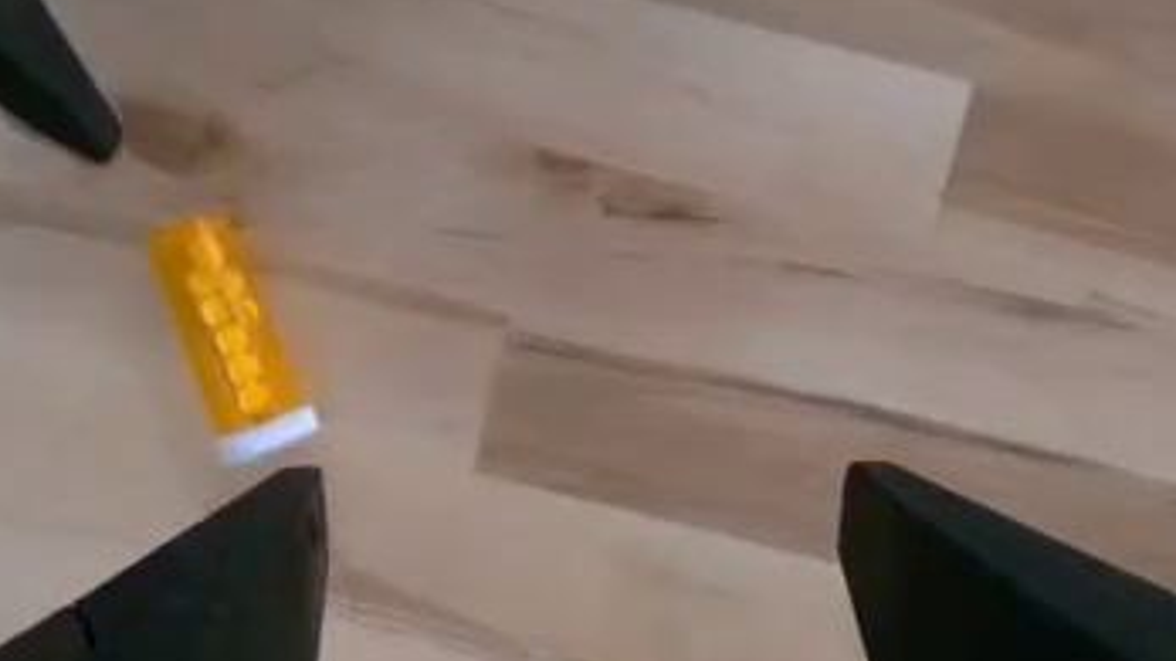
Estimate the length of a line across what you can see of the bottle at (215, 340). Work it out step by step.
True span ≈ 2.3 cm
Edge pixels: (183, 353), (268, 319)
Span in the image = √((268 − 183)² + (353 − 319)²) = 92 px
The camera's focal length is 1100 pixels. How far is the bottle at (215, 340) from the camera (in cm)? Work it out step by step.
Distance = focal length × true span / span in the image = 1100 × 2.3 / 92 = 27.5 cm
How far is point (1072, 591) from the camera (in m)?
0.08
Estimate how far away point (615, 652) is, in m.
0.30
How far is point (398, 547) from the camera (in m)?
0.30
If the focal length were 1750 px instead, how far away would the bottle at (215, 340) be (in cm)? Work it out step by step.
Distance = focal length × true span / span in the image = 1750 × 2.3 / 92 = 43.7 cm
